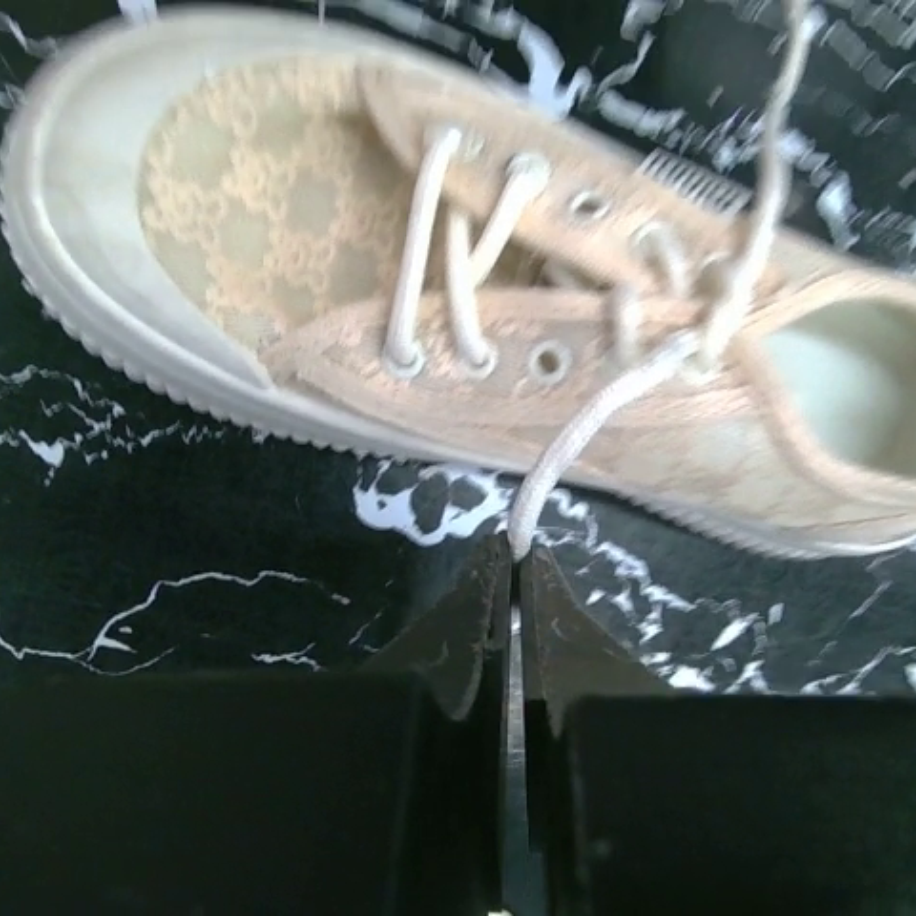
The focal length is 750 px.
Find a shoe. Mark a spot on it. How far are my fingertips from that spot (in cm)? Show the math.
Where the fingertips would meet: pixel (521, 561), depth ≈ 14.9 cm
Shoe: pixel (247, 191), depth ≈ 16.0 cm
Ahead = object depth - fingertip depth = 16.0 - 14.9 = 1.1 cm
Right of the fingertips ≈ -6.0 cm
Down from the fingertips ≈ -7.8 cm
Total distance = √(ahead² + right² + down²) = √(1.1² + (-6.0)² + (-7.8)²) = 9.9 cm
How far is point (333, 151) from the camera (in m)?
0.17
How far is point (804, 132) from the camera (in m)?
0.24
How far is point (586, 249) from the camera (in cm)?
15.5
